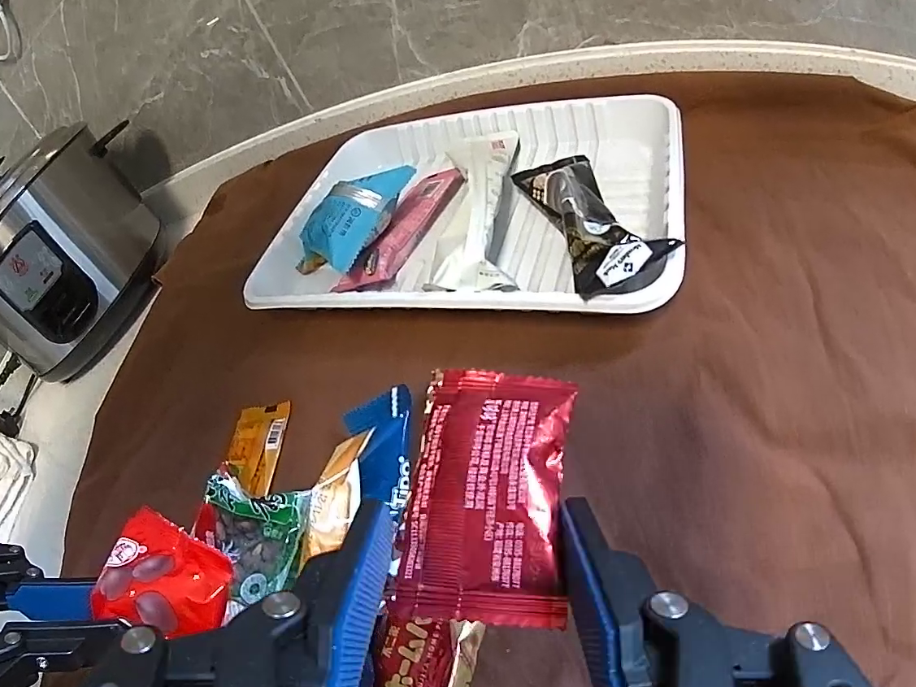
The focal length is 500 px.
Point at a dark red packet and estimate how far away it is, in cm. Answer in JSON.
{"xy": [480, 557], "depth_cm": 11.0}
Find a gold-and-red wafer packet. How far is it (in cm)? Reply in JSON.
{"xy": [427, 659], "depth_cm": 15.9}
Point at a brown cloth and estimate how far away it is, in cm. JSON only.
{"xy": [819, 436], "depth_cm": 16.9}
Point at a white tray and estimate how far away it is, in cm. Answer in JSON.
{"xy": [630, 138], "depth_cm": 30.9}
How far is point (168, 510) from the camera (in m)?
0.27
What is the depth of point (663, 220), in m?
0.23
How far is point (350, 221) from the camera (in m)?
0.29
